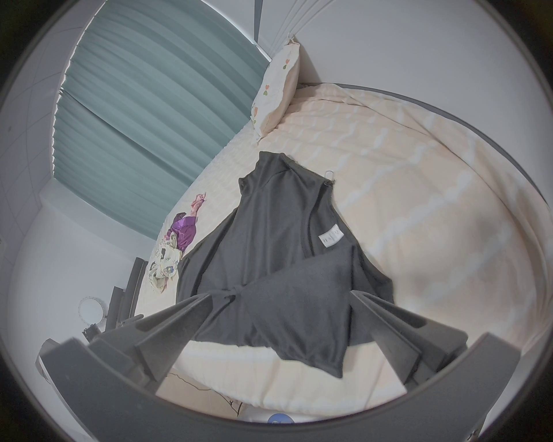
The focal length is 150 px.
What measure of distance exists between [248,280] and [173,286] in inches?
18.68

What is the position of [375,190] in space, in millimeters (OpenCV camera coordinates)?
(133, -41, 175)

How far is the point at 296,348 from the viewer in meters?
0.130

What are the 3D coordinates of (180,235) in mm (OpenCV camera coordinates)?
(-398, 61, 557)

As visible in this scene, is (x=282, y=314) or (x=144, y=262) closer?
(x=282, y=314)

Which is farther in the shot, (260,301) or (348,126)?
(348,126)

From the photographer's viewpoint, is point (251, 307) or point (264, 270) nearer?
point (251, 307)

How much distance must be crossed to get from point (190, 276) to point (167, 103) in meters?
1.645

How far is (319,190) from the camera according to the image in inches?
9.21

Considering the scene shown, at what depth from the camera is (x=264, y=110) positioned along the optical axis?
1.650ft

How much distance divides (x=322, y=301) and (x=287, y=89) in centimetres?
64.5

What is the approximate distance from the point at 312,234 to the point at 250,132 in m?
0.792

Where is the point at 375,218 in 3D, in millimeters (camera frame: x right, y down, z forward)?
(122, -4, 161)

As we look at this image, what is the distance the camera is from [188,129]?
4.123ft

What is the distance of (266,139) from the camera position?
52.7cm

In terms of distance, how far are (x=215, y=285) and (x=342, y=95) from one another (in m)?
0.616

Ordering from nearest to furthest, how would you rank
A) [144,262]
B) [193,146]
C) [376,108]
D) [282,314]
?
[282,314] → [376,108] → [193,146] → [144,262]

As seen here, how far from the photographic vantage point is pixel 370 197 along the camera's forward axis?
177 mm

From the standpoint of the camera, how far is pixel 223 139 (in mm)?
1418

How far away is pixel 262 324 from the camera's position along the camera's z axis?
167mm

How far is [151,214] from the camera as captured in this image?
73.78 inches

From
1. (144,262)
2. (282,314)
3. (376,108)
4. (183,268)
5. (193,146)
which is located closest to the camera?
(282,314)

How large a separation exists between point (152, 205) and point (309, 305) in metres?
2.442
